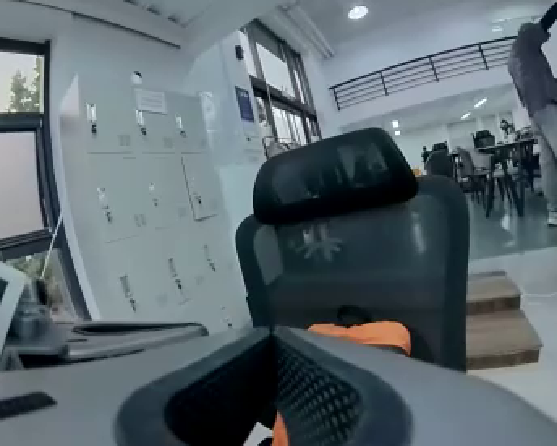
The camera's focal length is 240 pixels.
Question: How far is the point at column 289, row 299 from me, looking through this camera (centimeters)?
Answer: 55.5 cm

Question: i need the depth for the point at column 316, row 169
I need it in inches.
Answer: 20.4 in

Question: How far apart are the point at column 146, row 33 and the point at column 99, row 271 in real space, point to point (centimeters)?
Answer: 201.3 cm

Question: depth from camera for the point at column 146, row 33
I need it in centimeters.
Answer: 166.7 cm

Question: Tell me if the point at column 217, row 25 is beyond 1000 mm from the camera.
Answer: yes

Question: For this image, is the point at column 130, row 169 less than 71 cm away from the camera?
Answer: no

